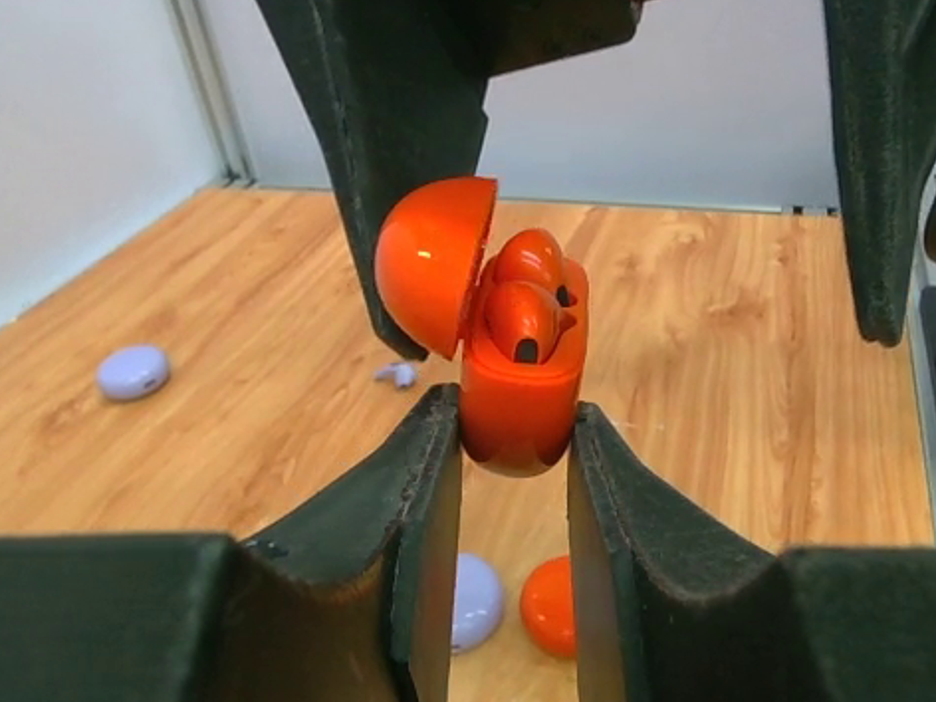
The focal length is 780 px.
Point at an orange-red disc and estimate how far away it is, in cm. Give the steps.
Pixel: (548, 605)
Edge pixels: (547, 562), (547, 649)
Size in the image = 649 - 562 = 87 px
Actual size ~ 4.0 cm
Distance = focal length * actual size / size in the image = 780 * 4.0 / 87 = 35.9 cm
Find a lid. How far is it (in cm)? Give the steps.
Pixel: (433, 236)
Edge pixels: (408, 336), (447, 180)
Size in the image = sqrt((447 - 408)**2 + (336 - 180)**2) = 161 px
Actual size ~ 2.7 cm
Distance = focal length * actual size / size in the image = 780 * 2.7 / 161 = 13.1 cm
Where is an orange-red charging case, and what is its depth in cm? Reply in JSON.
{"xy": [433, 276], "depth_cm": 12.0}
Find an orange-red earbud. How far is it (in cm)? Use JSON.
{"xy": [530, 256], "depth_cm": 13.5}
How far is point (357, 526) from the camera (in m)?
0.082
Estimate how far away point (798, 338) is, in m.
0.528
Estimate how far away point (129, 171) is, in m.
0.808
